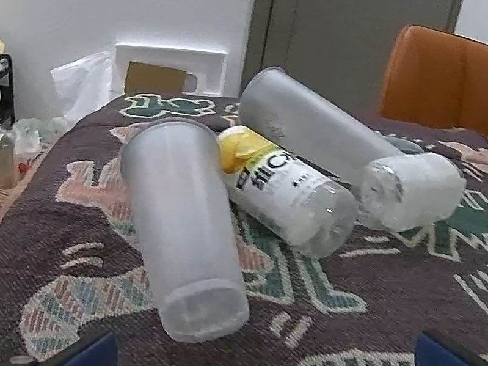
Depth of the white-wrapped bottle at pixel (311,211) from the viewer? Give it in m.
0.341
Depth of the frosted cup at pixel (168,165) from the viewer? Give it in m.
0.304
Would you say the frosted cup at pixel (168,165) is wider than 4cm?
Yes.
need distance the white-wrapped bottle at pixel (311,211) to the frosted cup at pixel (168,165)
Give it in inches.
4.4
